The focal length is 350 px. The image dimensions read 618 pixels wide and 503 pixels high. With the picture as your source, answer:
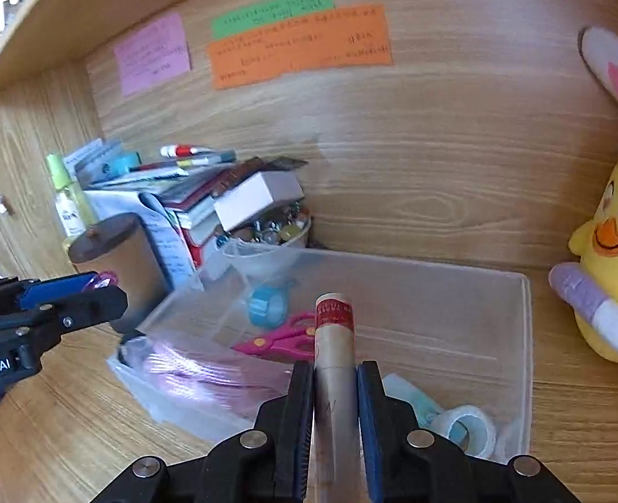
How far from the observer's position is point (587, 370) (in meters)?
0.200

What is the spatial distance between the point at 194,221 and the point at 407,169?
0.752 feet

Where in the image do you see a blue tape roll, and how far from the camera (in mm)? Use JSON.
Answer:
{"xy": [264, 305], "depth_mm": 297}

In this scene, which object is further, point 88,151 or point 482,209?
point 88,151

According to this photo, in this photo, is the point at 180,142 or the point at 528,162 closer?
the point at 528,162

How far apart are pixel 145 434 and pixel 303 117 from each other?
0.342 meters

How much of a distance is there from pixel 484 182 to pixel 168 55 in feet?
1.332

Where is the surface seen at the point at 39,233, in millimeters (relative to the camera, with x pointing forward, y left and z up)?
(405, 406, 40)

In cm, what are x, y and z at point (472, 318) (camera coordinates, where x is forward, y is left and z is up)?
(24.5, -12.7, -5.0)

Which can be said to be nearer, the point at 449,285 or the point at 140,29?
the point at 449,285

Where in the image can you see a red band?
(335, 314)

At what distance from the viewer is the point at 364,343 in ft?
0.929

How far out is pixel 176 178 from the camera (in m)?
0.334

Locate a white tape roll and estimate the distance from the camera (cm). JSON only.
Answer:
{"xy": [471, 425], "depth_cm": 16.6}

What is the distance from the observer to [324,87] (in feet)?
1.081

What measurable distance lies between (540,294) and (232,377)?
0.297 m

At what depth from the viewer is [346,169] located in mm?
368

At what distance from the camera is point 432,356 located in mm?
255

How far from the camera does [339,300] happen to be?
0.450 feet

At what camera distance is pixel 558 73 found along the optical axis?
0.717 feet
